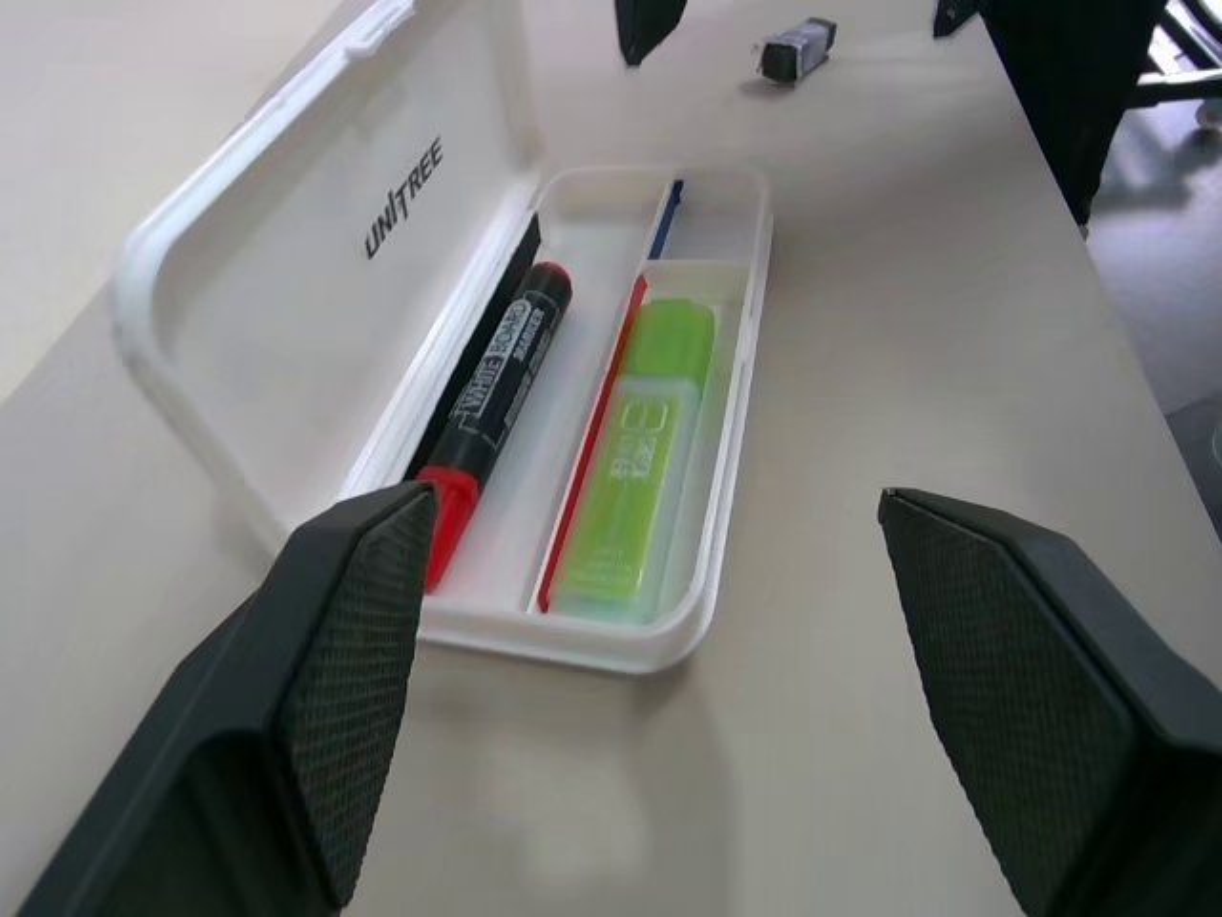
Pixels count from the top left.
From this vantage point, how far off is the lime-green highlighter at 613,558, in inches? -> 6.4
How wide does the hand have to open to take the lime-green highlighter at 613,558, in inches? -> 0.9
